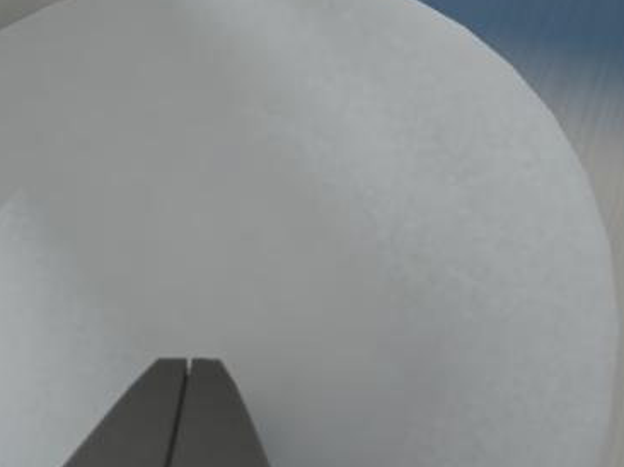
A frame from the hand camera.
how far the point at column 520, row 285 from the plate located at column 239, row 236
2.4 inches
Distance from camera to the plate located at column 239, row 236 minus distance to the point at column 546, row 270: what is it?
1.0 inches
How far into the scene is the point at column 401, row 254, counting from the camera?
5.0 inches
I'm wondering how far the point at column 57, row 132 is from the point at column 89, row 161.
0.6 inches
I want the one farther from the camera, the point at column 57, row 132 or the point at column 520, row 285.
the point at column 57, row 132
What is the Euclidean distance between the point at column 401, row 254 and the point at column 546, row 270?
1.1 inches
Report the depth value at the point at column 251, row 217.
5.4 inches
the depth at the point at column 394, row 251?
5.1 inches
